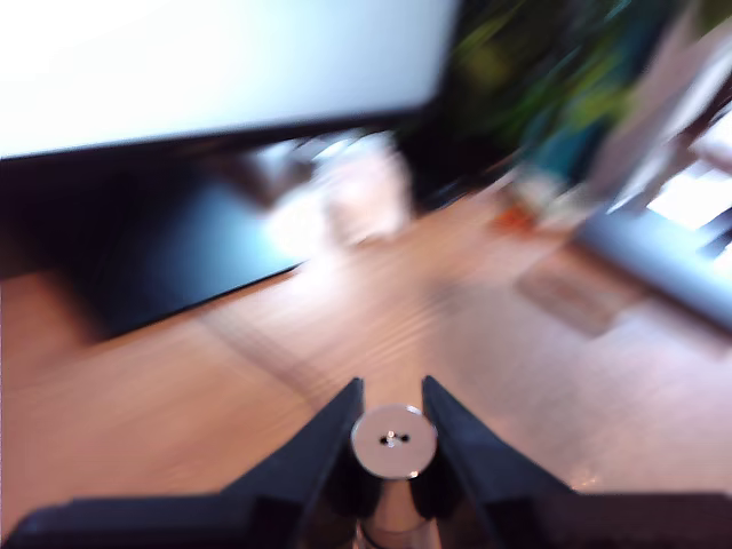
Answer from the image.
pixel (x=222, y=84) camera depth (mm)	314
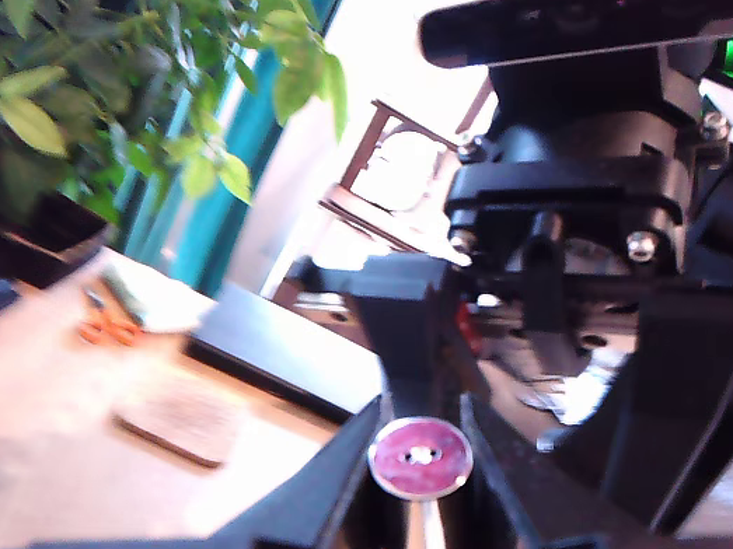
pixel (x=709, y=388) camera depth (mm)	138
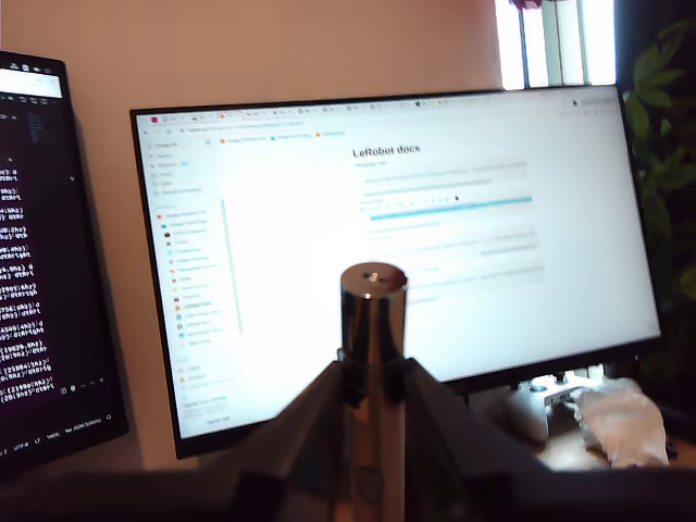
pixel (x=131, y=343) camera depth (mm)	557
